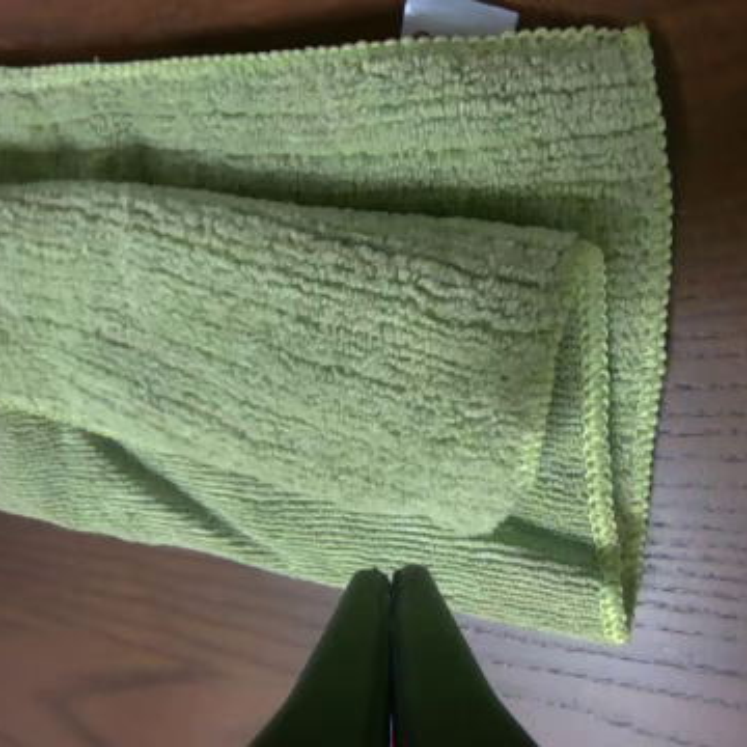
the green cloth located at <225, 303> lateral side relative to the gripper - left
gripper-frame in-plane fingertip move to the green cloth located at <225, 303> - left: 3.3 cm and up: 2.6 cm
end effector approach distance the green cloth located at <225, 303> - 6.1 cm
